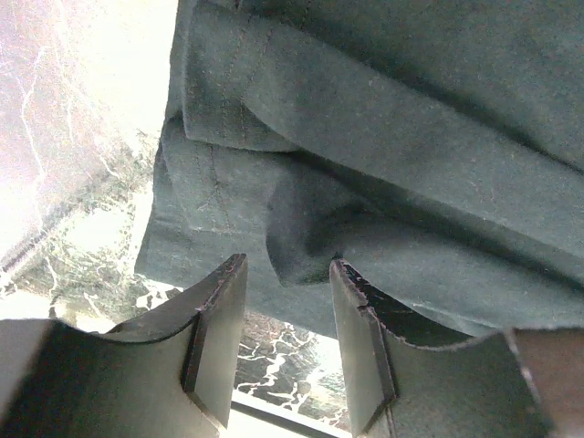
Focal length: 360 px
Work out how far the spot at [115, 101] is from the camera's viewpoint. around 15.8 centimetres
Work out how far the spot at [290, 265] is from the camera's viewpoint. around 15.2 centimetres
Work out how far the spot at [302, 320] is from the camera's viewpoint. around 22.3 centimetres
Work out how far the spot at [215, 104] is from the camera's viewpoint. around 12.2 centimetres
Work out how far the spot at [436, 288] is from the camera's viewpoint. around 16.1 centimetres
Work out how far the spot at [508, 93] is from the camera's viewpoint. around 11.4 centimetres
